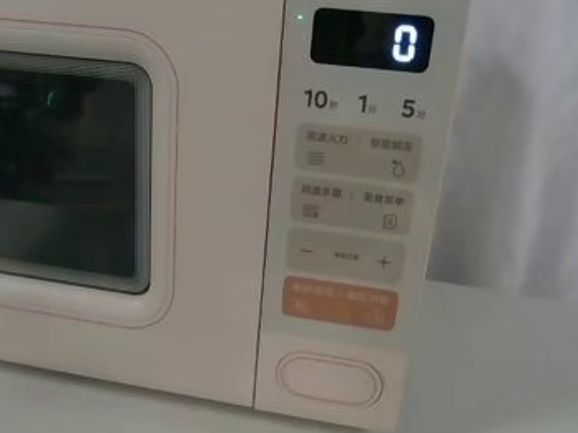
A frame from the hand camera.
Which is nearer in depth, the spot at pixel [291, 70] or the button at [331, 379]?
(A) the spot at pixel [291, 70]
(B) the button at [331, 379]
A
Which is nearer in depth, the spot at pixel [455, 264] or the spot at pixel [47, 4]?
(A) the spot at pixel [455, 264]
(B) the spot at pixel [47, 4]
B
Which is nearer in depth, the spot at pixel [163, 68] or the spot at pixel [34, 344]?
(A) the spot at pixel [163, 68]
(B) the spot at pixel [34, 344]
A
